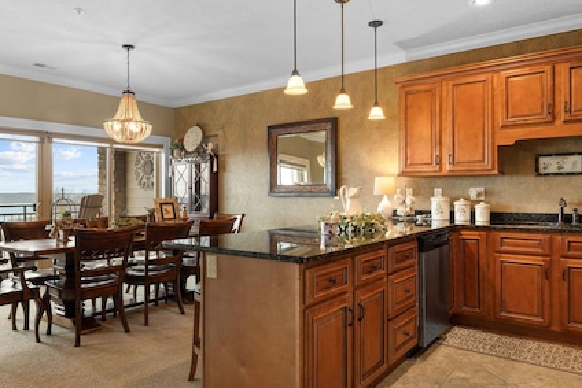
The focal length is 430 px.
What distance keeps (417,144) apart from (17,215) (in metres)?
6.13

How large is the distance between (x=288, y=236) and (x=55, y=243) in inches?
93.7

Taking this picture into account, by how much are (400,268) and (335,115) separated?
9.66 ft

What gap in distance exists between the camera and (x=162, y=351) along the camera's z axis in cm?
330

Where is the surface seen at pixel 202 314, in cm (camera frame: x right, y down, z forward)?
(-48, 65, 230)

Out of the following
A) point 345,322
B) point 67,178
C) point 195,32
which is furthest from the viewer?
point 67,178

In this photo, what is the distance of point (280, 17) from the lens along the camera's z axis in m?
3.86

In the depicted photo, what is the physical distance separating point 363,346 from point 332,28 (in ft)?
9.87

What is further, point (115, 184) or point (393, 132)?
point (115, 184)

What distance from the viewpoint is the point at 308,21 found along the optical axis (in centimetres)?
396

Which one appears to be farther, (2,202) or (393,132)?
(2,202)

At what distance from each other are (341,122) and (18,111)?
13.5 feet

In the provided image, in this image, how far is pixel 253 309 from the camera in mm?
2085

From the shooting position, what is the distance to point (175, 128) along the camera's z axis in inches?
287

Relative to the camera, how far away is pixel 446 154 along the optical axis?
4.25 metres

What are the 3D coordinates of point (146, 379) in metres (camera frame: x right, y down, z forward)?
(-0.96, 1.23, 2.82)

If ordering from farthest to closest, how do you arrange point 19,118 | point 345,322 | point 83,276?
point 19,118, point 83,276, point 345,322

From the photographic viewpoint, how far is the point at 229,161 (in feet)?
21.5

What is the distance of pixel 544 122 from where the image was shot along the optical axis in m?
3.77

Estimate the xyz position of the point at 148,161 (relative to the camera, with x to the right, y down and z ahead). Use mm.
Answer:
(-2518, -584, 7515)

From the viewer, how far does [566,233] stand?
135 inches

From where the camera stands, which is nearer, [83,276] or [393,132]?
[83,276]

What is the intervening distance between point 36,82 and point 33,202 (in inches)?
62.8
